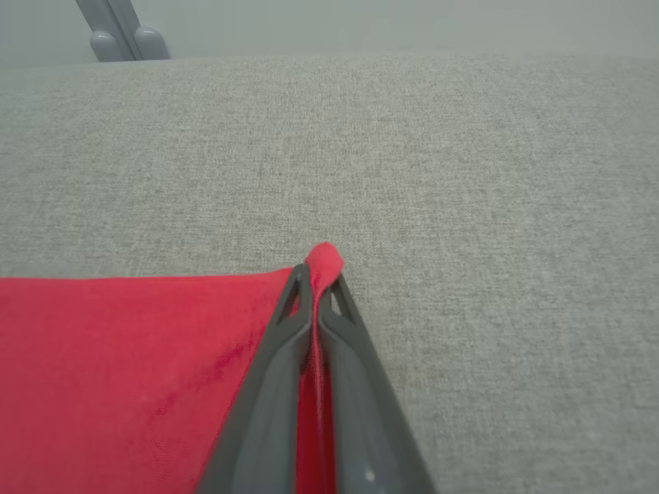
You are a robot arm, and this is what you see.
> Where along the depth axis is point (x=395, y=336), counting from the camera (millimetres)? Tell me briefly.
110 mm from the camera.
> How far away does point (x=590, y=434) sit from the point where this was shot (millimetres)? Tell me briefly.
About 100 mm.
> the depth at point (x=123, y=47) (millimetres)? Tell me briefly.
About 468 mm from the camera.
